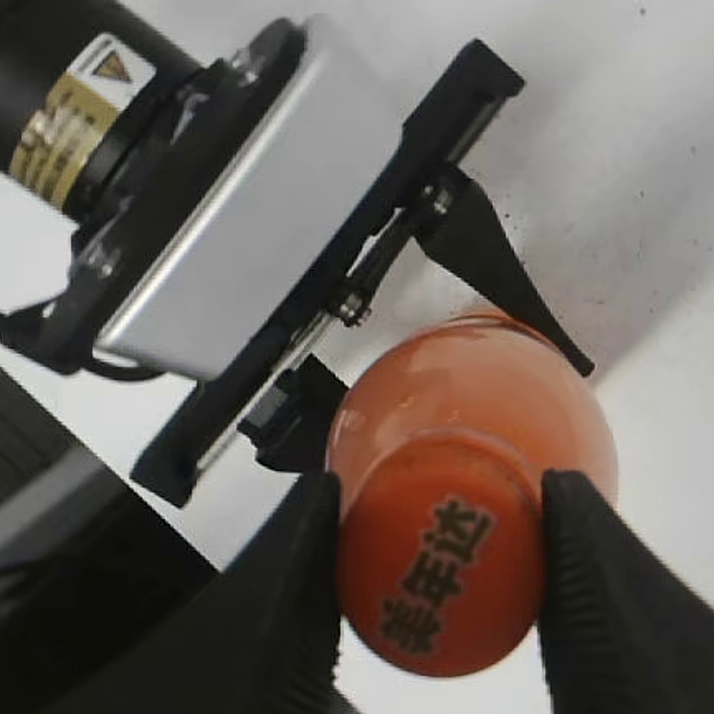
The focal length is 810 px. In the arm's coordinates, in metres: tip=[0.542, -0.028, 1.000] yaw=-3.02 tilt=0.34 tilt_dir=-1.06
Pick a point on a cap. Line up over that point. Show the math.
Cap: at (440, 564)
Spot straight below the gripper: (443, 536)
Gap right in the picture ~ 0.001 m
Gap up in the picture ~ 0.001 m
Picture right, in the arm's axes = (cos(yaw), sin(yaw)) = (cos(-3.02), sin(-3.02)) = (-0.993, -0.121)
Picture up, in the arm's axes = (-sin(yaw), cos(yaw)) = (0.121, -0.993)
Move = gap right * picture right + gap up * picture up = 0.001 * (-0.993, -0.121) + 0.001 * (0.121, -0.993) = (-0.001, -0.001) m
New position = tip + move = (0.542, -0.028) + (-0.001, -0.001) = (0.541, -0.029) m
Length of the move = sqrt((-0.001)**2 + (-0.001)**2) = 0.001 m
Lined up before the move (within 0.02 m)? 0.001 < 0.02, so yes
